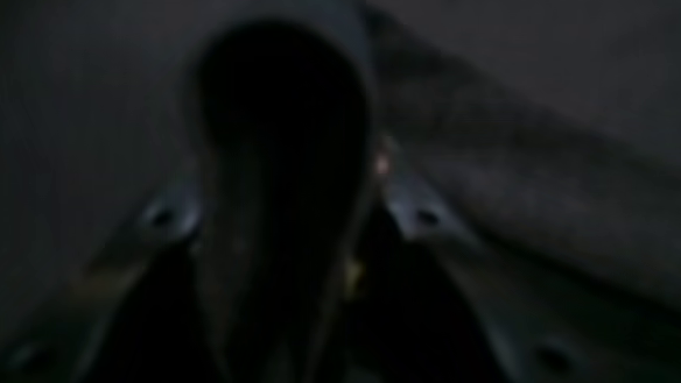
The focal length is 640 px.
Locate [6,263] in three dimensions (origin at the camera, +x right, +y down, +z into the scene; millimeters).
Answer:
(-120, 26, 221)

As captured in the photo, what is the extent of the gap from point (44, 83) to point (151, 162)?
0.053 m

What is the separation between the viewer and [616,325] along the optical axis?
0.730ft

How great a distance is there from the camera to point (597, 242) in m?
0.225

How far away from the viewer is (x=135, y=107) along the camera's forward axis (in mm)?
238

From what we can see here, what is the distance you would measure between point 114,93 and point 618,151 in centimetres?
20.2

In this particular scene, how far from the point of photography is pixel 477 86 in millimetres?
254

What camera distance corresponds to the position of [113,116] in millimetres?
237

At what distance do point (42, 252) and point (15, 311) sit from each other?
0.072 ft

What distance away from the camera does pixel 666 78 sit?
10.82 inches

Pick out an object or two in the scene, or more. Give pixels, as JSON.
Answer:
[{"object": "T-shirt", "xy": [595, 192]}]

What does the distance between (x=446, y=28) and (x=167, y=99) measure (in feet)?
0.392

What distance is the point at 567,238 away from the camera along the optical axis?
0.732 ft

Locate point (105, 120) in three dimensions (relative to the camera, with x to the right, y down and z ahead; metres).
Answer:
(-0.090, -0.027, 0.236)

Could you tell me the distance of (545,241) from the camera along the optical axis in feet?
0.724
